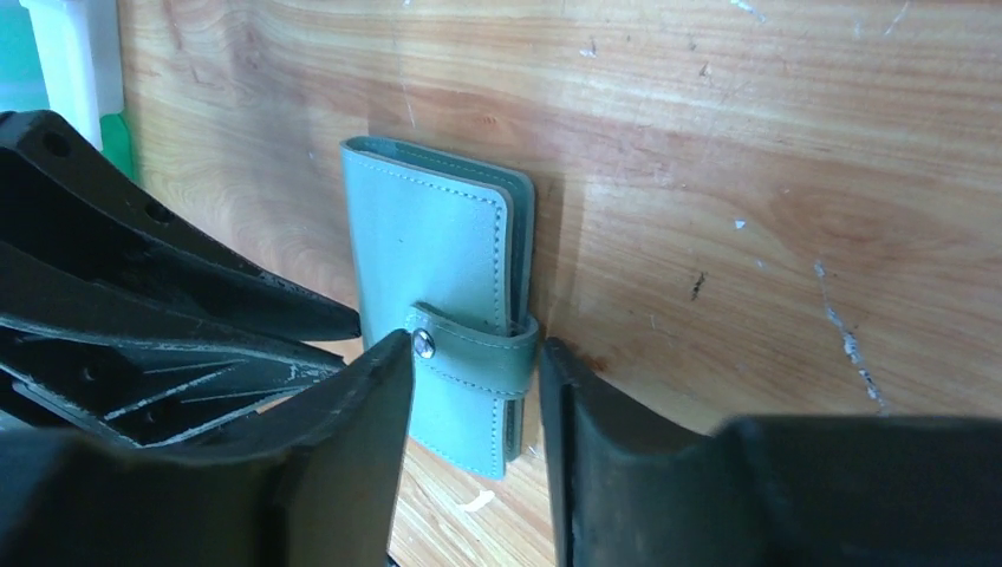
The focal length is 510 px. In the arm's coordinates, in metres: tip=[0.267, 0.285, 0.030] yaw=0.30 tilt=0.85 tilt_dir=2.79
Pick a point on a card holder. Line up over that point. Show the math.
Card holder: at (440, 206)
Spot straight below the gripper: (475, 341)
Error right in the picture ≈ -0.010 m
Error up in the picture ≈ 0.040 m
Picture right, in the arm's axes = (cos(yaw), sin(yaw)) = (cos(0.30), sin(0.30)) = (0.955, 0.296)
Picture up, in the arm's axes = (-sin(yaw), cos(yaw)) = (-0.296, 0.955)
Move = error right × picture right + error up × picture up = -0.010 × (0.955, 0.296) + 0.040 × (-0.296, 0.955) = (-0.021, 0.035) m
New position = tip + move = (0.267, 0.285) + (-0.021, 0.035) = (0.246, 0.320) m
Length of the move = √((-0.021)² + 0.035²) = 0.041 m
Lined up before the move (within 0.02 m)? 0.041 ≥ 0.02, so no
